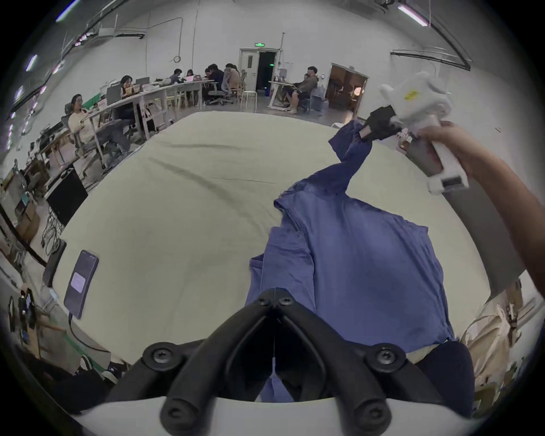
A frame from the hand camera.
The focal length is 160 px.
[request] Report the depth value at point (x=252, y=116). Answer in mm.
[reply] 1028 millimetres
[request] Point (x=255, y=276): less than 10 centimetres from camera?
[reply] no
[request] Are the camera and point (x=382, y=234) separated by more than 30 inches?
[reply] no
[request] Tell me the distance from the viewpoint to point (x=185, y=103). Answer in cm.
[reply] 331.1 centimetres
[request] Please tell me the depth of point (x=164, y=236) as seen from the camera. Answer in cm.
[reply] 30.7 centimetres
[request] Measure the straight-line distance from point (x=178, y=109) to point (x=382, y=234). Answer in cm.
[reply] 496.1 centimetres
